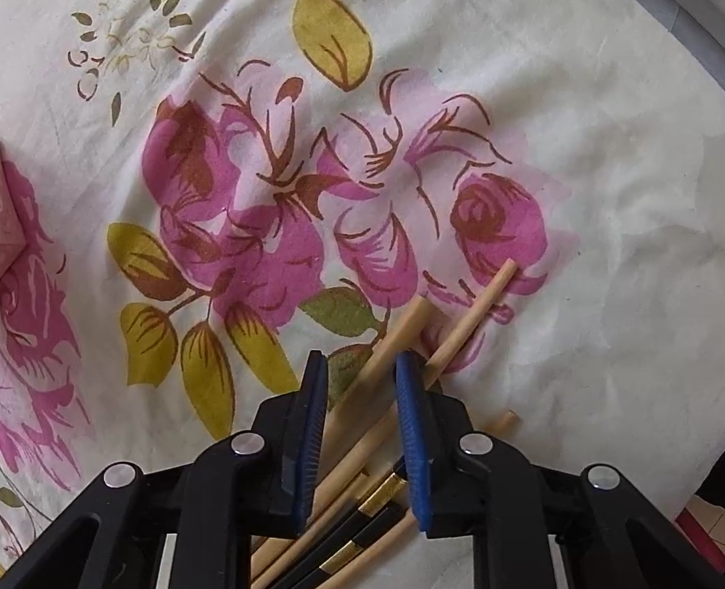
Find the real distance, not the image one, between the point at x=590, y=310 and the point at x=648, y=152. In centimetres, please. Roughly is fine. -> 6 centimeters
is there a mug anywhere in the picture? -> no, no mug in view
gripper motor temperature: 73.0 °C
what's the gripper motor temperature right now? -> 73.0 °c
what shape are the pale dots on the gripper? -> they're round, like little circles.
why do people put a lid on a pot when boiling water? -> it keeps the heat in so the water boils faster.
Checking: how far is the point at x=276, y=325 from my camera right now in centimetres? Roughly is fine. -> 13 centimeters
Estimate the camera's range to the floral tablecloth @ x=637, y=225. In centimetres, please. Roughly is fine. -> 12 centimeters
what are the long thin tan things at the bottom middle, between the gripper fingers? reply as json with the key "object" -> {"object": "wooden sticks"}
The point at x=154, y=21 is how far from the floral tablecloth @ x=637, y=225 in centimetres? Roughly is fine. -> 20 centimeters
